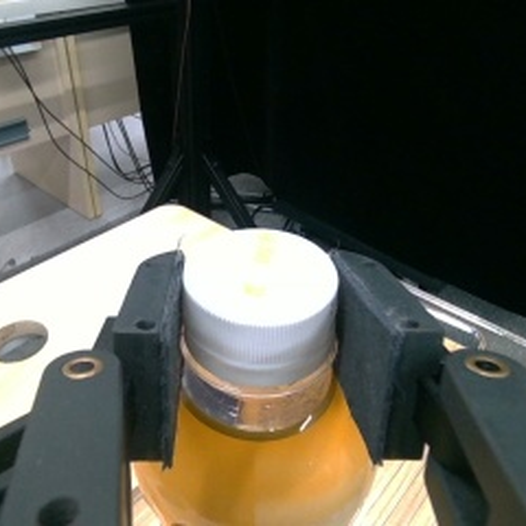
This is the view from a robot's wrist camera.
1. Looking at this photo, what's the depth of the white cap? I need it in m. A rough figure will do. Digits only.
0.09
2. How wide does the white cap measure? I need it in m. A rough figure will do. Digits only.
0.03
3. how far away is the small bottle from the camera in this shot
I need it in m. A rough figure will do. Digits only.
0.09
